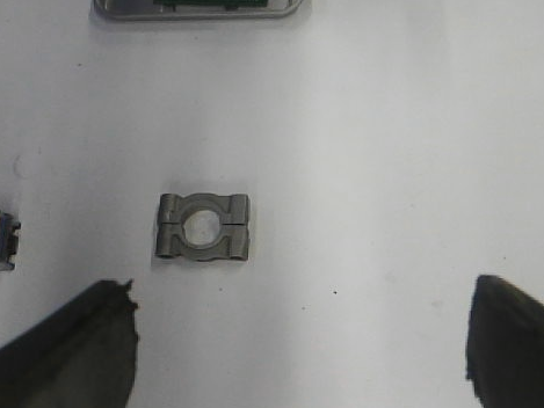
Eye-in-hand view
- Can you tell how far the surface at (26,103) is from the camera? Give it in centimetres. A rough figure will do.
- 38 cm
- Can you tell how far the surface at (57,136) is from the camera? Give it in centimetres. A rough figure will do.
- 37 cm
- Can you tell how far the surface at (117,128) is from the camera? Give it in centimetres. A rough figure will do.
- 37 cm
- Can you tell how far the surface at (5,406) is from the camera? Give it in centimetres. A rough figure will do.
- 7 cm
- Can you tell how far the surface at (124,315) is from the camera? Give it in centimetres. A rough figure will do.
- 10 cm
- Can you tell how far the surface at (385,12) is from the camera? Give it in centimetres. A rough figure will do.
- 39 cm
